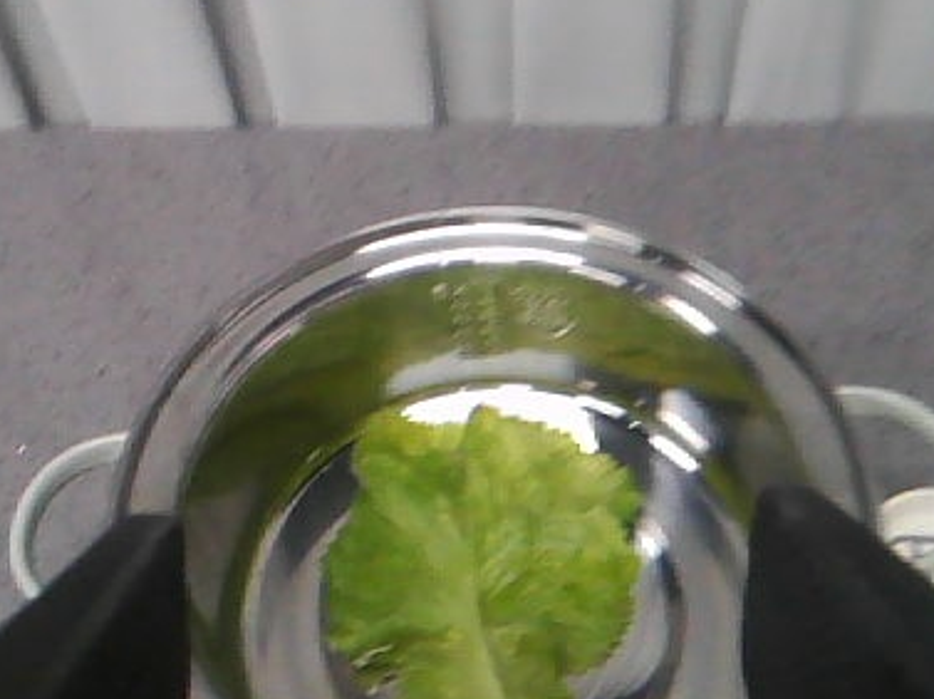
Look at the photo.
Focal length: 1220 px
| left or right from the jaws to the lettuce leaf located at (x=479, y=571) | Right |
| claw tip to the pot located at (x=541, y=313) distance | 13.7 inches |
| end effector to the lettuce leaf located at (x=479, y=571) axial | 10.0 inches |
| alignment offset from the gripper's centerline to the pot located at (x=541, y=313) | 1.4 inches to the right; 4.5 inches down |
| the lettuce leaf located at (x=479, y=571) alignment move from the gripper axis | 0.4 inches to the right; 7.1 inches down |
